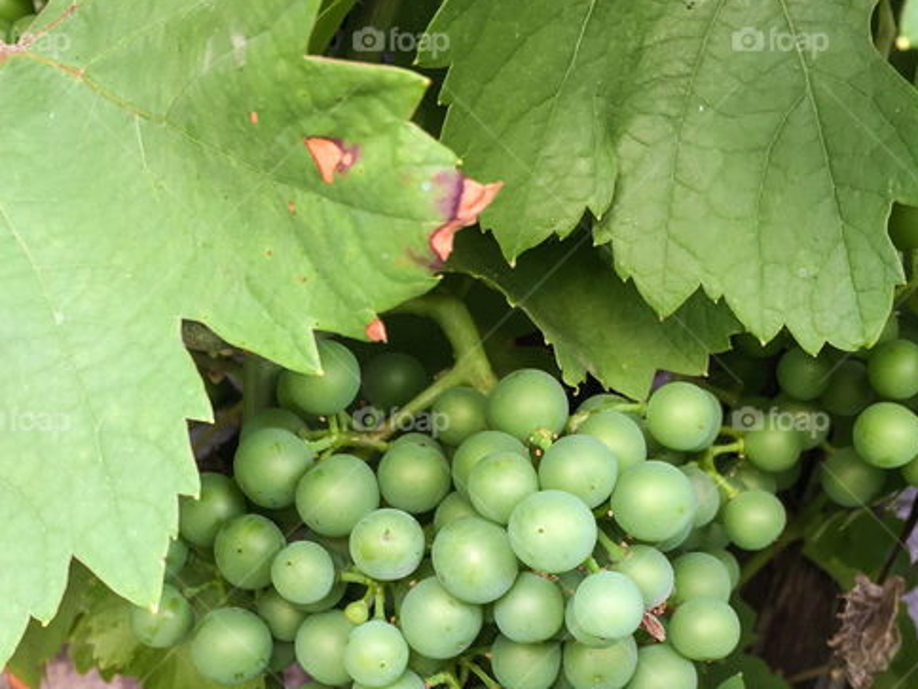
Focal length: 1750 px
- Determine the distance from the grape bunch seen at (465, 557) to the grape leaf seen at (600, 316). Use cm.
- 5.4 cm
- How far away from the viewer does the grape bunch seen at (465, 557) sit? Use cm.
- 26.7 cm
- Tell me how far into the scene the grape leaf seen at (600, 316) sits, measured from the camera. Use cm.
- 29.4 cm
